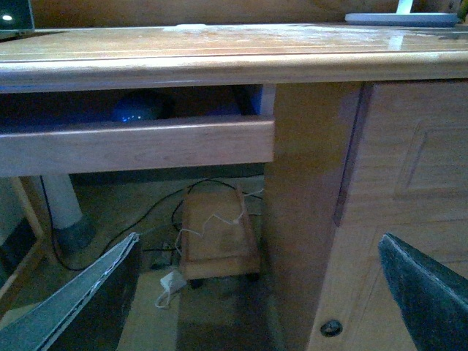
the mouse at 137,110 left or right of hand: left
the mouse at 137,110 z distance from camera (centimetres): 30.2
